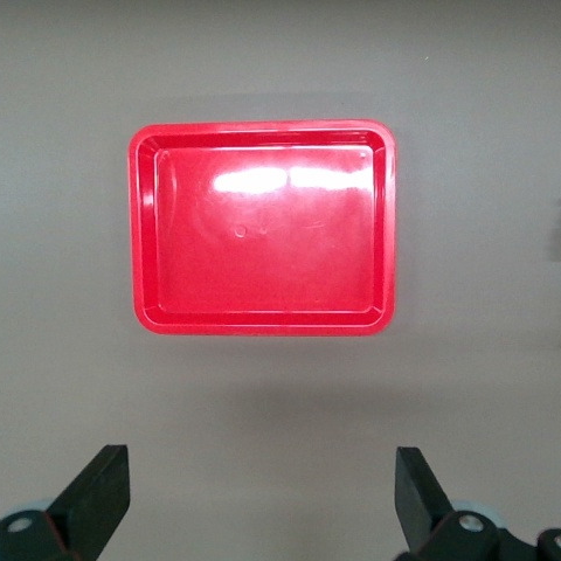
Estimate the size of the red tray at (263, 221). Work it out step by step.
Real span ≈ 32.8 cm
Edges: (132, 227), (394, 227)
Span in pixels = 394 - 132 = 262 px
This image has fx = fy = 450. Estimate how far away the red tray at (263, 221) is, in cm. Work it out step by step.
Depth = focal length * real span / span in pixels = 450 * 32.8 / 262 = 56.3 cm
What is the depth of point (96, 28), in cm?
57.8
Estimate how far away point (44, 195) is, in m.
0.605
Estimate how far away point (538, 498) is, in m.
0.606
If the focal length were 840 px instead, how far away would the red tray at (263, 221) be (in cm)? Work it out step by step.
Depth = focal length * real span / span in pixels = 840 * 32.8 / 262 = 105.2 cm
